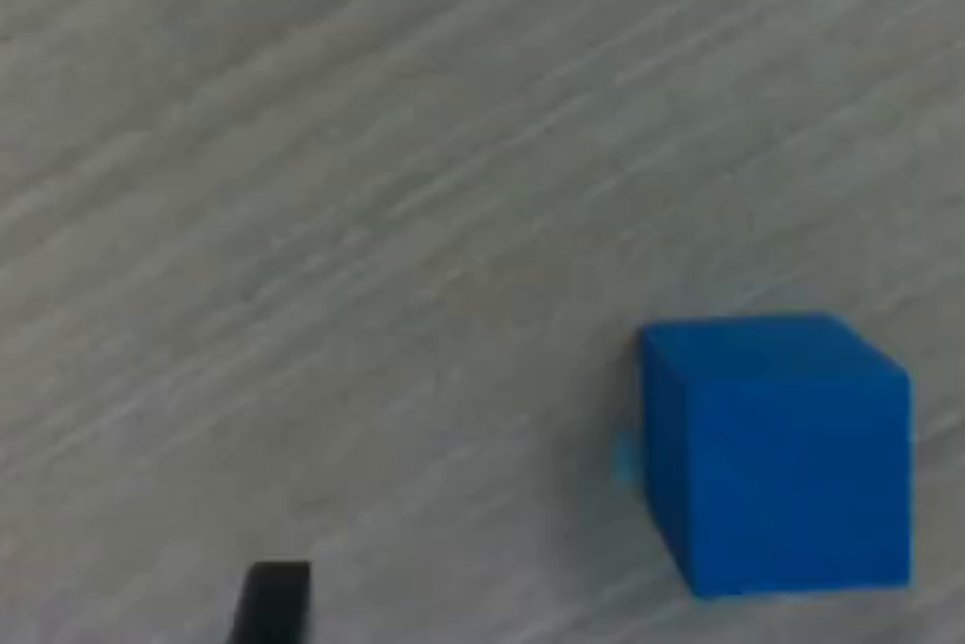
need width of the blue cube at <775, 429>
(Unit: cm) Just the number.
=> 3.3
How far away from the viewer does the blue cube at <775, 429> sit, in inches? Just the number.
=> 5.6
